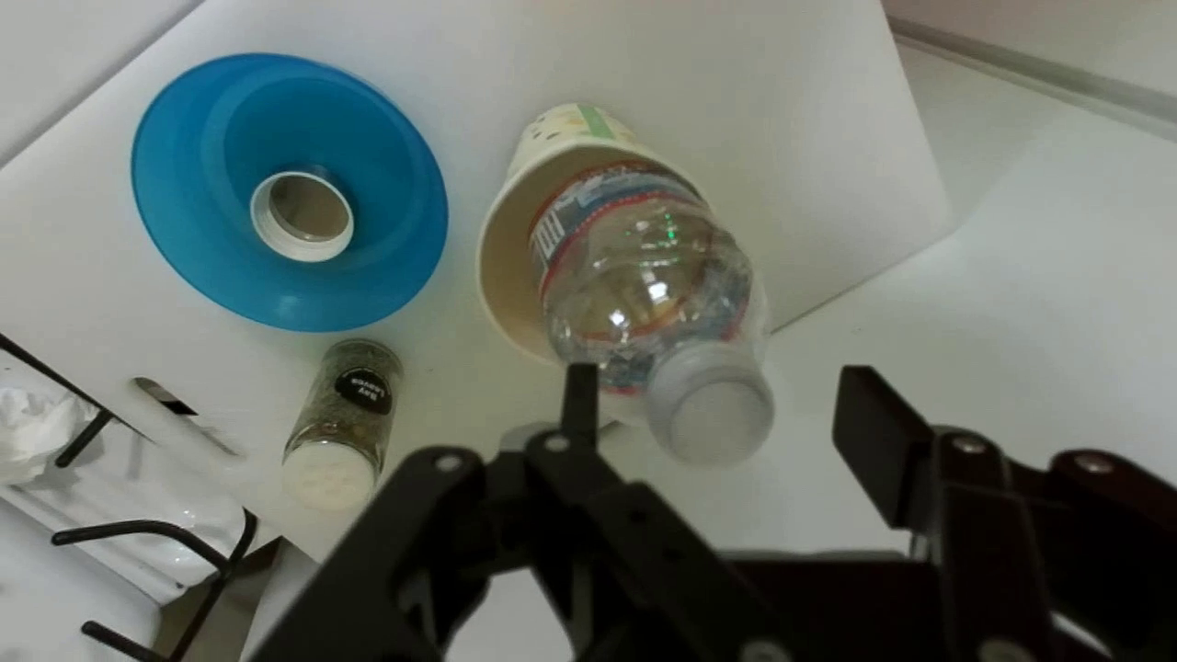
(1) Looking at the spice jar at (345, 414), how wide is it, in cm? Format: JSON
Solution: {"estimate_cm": 4.1}
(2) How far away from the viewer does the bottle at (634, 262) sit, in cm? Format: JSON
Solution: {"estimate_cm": 17.9}
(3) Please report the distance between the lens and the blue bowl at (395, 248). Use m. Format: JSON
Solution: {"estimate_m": 0.322}
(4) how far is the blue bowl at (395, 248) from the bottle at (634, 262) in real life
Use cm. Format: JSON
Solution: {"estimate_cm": 17.9}
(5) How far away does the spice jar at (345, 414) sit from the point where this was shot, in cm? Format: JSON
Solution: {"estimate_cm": 31.0}
